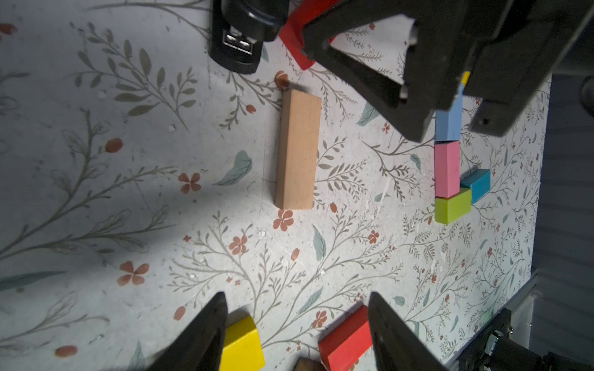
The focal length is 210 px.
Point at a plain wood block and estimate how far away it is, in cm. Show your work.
Pixel: (297, 149)
Endpoints: (277, 148), (318, 151)
Apparent size = √((318 − 277)² + (151 − 148)²) = 41 px
True size ≈ 2.8 cm
Depth = focal length × true size / apparent size = 210 × 2.8 / 41 = 14.3 cm
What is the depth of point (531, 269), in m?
0.525
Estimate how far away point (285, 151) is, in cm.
13.8
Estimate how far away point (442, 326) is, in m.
0.302
